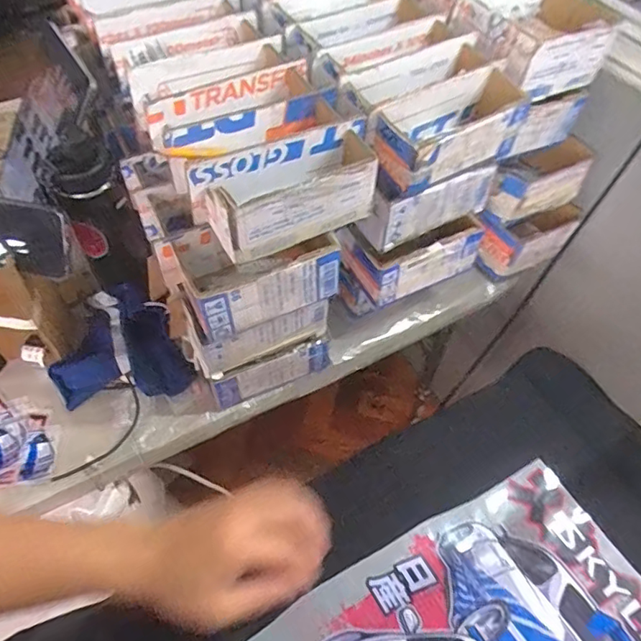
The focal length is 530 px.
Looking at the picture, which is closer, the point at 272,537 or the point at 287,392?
the point at 272,537

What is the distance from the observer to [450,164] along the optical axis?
56.4cm

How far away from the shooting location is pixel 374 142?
0.57 metres

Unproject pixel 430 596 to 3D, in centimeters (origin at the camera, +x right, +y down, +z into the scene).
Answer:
(9.1, 23.0, 44.2)

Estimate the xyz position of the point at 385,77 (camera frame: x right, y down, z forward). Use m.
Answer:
(0.072, -0.267, 0.586)

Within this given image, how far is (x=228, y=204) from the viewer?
45.3 cm

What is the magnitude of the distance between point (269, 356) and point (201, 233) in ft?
0.56

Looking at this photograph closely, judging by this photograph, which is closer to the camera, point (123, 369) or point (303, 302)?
point (303, 302)

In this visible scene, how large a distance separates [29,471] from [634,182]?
33.73 inches

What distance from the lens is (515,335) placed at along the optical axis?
847 mm

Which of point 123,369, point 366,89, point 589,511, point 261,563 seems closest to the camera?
point 261,563

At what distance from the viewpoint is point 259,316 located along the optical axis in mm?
550

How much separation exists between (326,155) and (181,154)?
14.4cm

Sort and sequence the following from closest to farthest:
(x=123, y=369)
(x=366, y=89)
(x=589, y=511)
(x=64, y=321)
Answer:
(x=589, y=511), (x=366, y=89), (x=123, y=369), (x=64, y=321)

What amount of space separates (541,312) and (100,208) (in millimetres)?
635

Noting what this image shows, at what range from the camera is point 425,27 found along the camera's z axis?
64.1 cm

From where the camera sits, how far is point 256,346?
605mm

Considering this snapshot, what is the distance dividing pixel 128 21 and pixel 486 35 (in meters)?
0.44

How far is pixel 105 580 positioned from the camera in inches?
15.10

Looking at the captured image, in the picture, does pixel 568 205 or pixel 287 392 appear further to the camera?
pixel 568 205

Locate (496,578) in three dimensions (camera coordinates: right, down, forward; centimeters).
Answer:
(14.9, 21.9, 45.0)

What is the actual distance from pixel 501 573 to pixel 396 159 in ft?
1.33

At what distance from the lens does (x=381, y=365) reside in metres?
1.57
